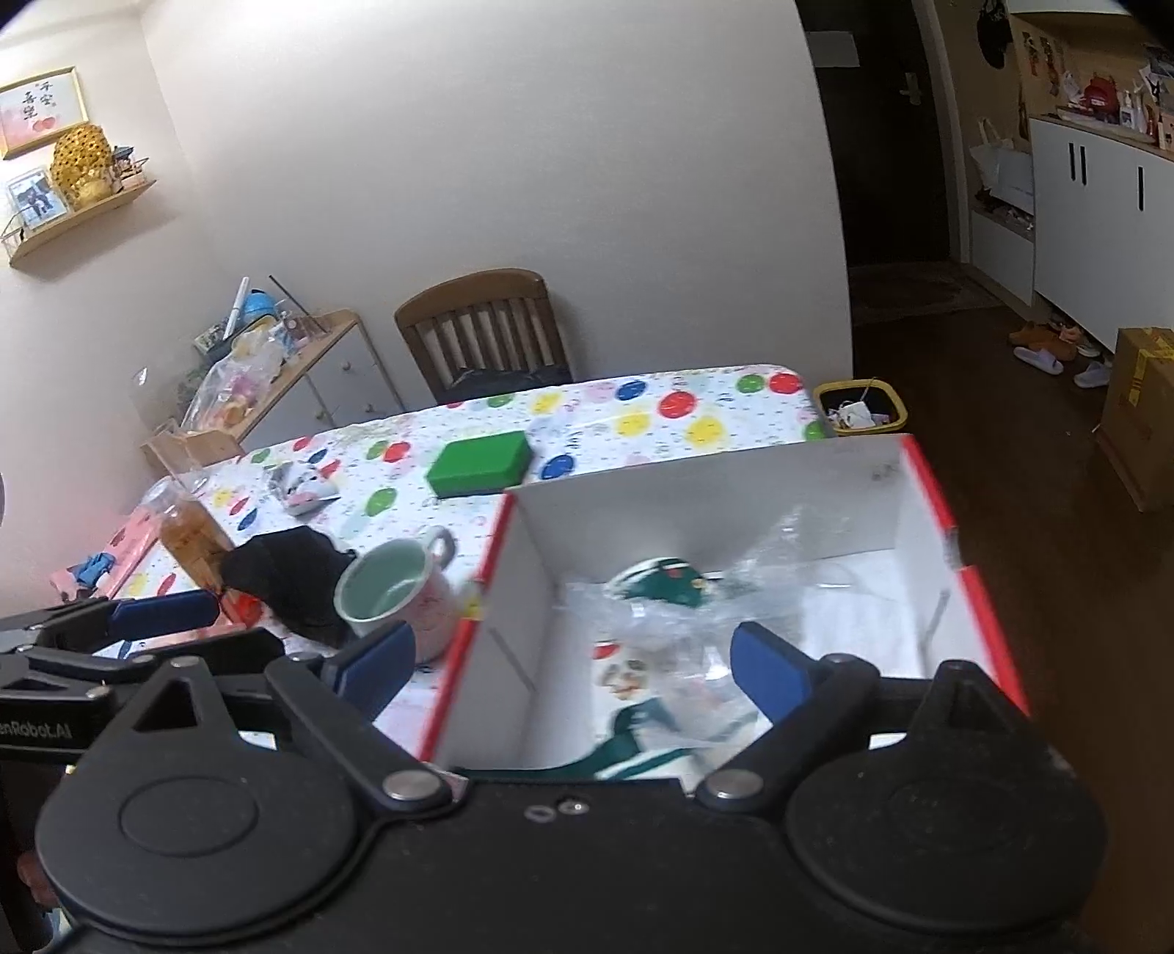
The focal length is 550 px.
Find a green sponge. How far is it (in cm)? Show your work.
Position in the image: (478, 465)
Edge pixels: (426, 475), (531, 457)
Apparent span = √((531 - 426)² + (475 - 457)²) = 107 px
True span ≈ 11.4 cm
Distance = focal length · true span / apparent span = 550 · 11.4 / 107 = 58.6 cm
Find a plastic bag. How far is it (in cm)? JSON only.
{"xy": [242, 376], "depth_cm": 98.5}
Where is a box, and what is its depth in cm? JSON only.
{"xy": [515, 690], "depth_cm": 32.2}
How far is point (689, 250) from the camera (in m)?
1.130
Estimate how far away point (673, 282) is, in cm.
118.8
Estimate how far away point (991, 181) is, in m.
1.650
